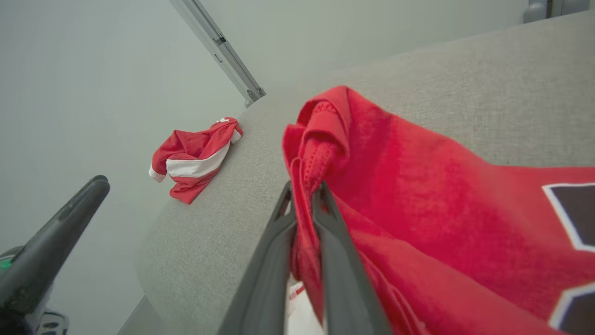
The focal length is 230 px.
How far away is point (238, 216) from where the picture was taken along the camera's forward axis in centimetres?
30.0

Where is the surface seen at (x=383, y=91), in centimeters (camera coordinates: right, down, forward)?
(11.8, -10.3, 31.0)

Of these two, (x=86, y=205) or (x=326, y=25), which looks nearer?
(x=86, y=205)

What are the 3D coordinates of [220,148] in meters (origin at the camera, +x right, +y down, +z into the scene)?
(-0.134, -0.033, 0.402)

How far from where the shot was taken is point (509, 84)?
0.210 metres

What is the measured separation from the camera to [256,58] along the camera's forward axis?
100.4cm

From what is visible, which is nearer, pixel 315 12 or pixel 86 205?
pixel 86 205

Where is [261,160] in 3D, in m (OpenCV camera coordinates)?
(-0.054, -0.011, 0.354)

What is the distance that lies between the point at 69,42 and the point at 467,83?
926 mm

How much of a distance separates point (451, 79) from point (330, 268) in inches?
11.26

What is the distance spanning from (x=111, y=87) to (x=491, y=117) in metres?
0.903

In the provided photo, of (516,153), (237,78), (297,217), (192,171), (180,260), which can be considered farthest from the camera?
(237,78)

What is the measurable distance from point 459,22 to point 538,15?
161 millimetres

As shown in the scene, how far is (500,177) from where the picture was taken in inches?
6.03

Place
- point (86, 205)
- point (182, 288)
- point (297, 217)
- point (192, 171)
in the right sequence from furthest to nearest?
point (192, 171), point (182, 288), point (86, 205), point (297, 217)

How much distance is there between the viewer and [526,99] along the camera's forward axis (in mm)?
190

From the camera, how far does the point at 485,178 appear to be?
152 millimetres

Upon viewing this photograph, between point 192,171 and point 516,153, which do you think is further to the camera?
point 192,171

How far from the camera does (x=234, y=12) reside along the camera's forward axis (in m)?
0.870

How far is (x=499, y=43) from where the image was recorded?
10.38 inches

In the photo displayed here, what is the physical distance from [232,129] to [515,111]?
0.402 m

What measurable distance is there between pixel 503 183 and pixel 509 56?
184mm

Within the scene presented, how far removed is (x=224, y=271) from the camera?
0.257 m
